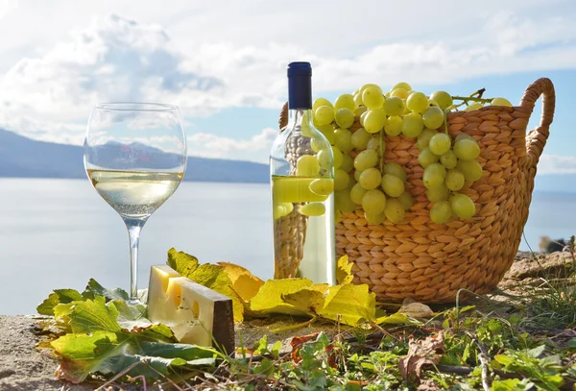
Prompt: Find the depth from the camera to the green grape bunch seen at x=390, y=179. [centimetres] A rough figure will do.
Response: 130

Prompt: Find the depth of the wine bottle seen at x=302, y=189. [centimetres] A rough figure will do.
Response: 126

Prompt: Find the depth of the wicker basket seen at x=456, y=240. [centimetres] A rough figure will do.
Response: 134

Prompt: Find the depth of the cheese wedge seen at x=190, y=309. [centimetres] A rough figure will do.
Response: 106

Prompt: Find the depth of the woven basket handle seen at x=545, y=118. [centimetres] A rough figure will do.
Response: 150

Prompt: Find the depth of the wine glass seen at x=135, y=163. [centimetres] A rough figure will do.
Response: 118

